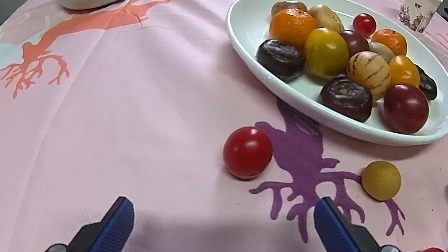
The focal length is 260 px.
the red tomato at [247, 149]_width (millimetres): 30
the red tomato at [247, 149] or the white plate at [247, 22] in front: red tomato
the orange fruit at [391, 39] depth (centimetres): 22.5
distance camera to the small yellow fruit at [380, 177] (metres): 0.138
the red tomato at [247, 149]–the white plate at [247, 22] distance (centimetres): 15.8
